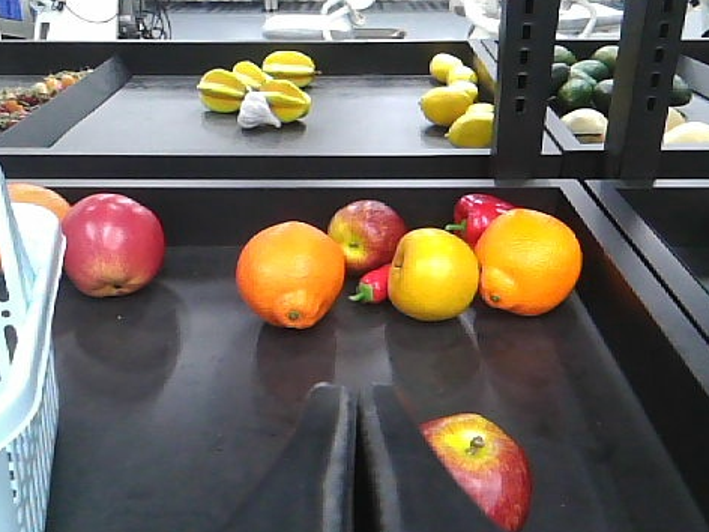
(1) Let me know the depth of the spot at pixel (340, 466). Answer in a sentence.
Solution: I'd estimate 9.0 centimetres.
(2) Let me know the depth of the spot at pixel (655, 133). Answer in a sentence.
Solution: I'd estimate 79.2 centimetres.
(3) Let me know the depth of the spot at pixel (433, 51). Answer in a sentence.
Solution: I'd estimate 149.8 centimetres.
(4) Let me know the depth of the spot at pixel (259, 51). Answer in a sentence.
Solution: I'd estimate 148.9 centimetres.
